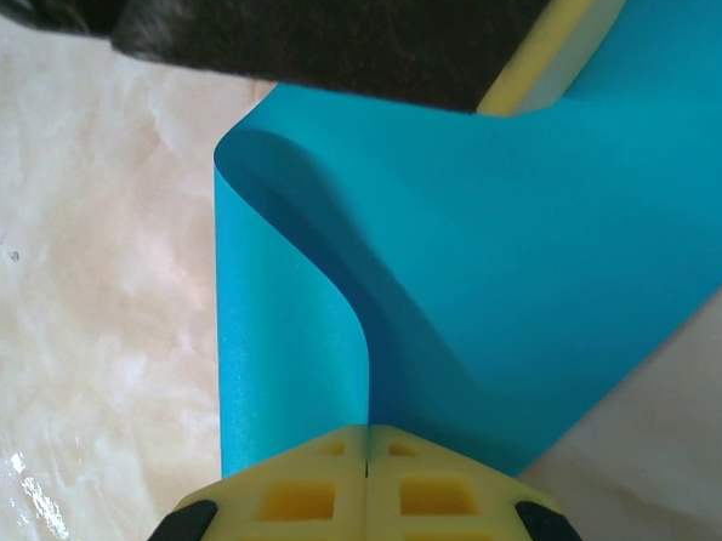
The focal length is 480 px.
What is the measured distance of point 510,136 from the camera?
87mm

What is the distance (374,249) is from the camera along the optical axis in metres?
0.098

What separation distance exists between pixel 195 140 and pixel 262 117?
2.4 centimetres

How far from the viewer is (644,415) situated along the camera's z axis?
0.077 metres

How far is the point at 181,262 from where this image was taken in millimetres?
126

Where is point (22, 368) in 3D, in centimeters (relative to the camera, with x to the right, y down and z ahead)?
(-11.1, 3.2, 15.7)

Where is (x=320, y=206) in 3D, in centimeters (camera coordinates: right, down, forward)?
(-0.9, -1.4, 10.4)

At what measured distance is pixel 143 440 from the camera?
0.130 m

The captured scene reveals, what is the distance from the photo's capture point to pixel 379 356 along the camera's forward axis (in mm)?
97

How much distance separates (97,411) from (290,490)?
96 millimetres

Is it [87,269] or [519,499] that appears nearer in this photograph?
[519,499]

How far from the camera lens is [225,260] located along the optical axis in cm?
11.5

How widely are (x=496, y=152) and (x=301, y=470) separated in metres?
0.064

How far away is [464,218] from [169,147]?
3.37 inches

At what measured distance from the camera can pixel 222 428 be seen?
11.5cm

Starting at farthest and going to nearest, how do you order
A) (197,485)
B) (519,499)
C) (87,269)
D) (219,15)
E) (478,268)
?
1. (87,269)
2. (197,485)
3. (478,268)
4. (519,499)
5. (219,15)

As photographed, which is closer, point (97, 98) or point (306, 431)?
point (306, 431)

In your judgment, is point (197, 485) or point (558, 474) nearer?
point (558, 474)

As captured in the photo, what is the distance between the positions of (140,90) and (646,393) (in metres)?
0.145

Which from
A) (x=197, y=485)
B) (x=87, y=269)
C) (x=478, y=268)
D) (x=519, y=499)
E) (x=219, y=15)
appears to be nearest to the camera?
(x=219, y=15)

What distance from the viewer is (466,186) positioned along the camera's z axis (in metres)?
0.090

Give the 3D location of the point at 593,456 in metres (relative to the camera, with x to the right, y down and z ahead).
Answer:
(0.040, 0.032, 0.081)

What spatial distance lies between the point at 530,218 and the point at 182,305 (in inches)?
3.50
